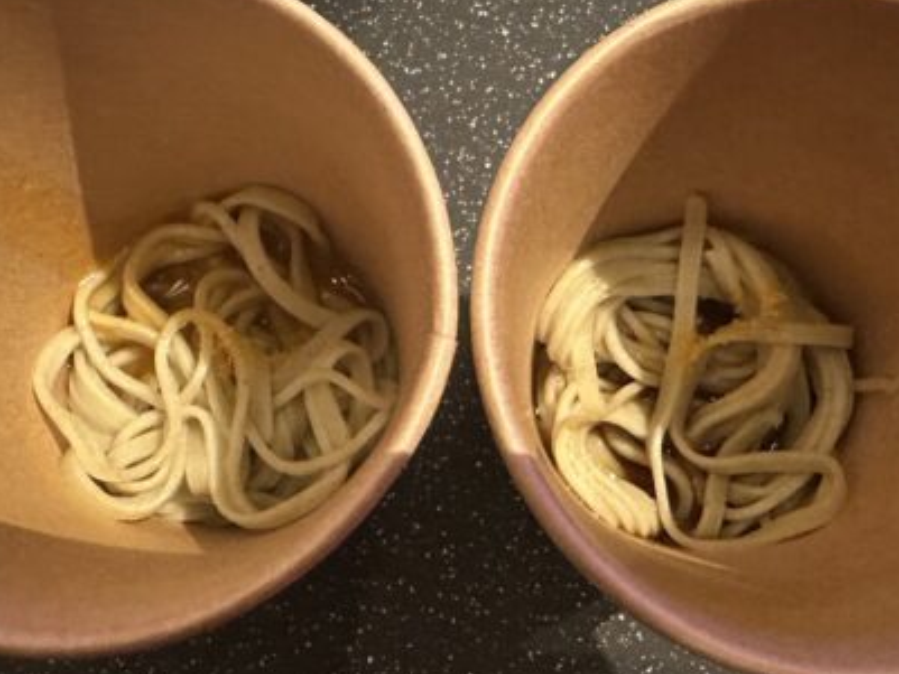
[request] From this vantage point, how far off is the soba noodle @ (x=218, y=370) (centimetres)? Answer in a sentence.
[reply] Relative to the camera, the soba noodle @ (x=218, y=370) sits at a depth of 33.9 cm.
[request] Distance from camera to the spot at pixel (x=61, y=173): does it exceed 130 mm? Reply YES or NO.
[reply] YES
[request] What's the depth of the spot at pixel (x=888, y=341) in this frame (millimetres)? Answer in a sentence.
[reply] In this image, the depth of the spot at pixel (x=888, y=341) is roughly 330 mm.
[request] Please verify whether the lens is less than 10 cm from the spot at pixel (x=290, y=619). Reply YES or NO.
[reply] NO
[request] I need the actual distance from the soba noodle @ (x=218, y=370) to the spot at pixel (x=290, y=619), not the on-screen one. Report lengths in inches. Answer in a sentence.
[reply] From the soba noodle @ (x=218, y=370) to the spot at pixel (x=290, y=619) it is 1.9 in.
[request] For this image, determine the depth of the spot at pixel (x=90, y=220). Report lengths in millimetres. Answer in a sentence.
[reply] Along the camera's viewing axis, the spot at pixel (x=90, y=220) is 336 mm out.
